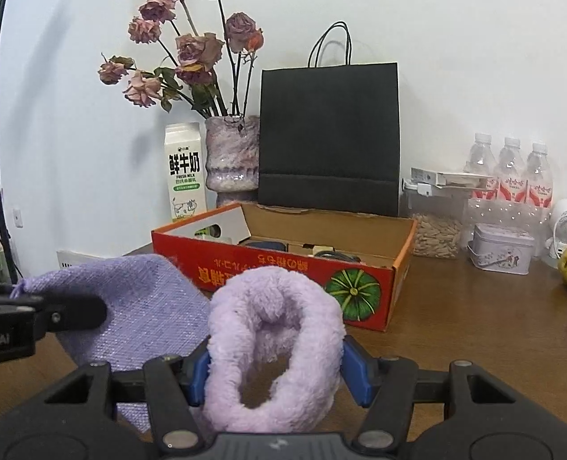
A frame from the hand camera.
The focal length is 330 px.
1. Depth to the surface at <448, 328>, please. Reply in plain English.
The surface at <448, 328> is at a depth of 31.3cm.
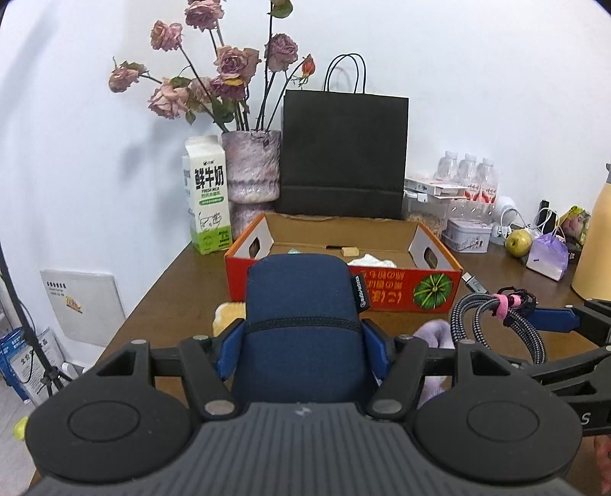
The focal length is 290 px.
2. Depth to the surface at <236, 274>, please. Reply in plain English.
The surface at <236, 274> is at a depth of 37.8cm.
